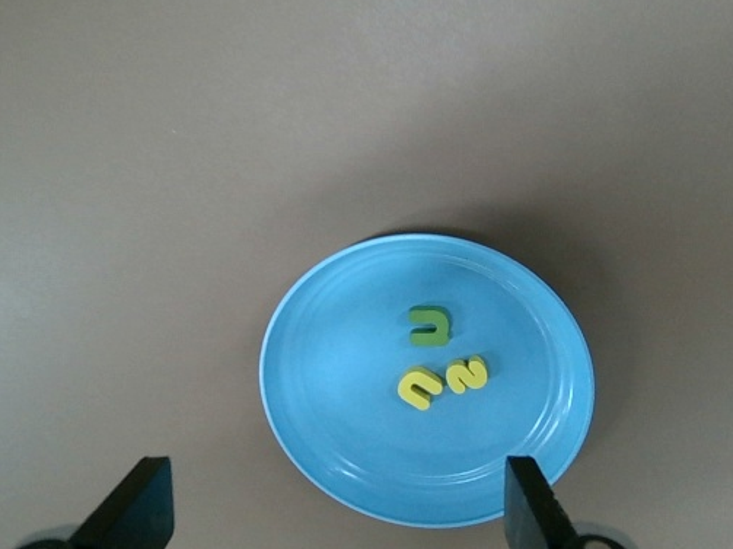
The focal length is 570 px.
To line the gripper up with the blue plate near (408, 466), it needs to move 3 cm to the right.
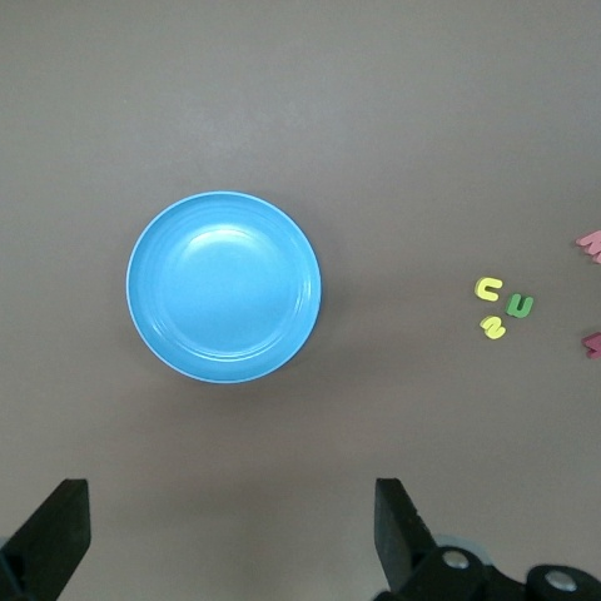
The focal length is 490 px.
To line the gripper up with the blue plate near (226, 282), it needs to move 3 cm to the left.
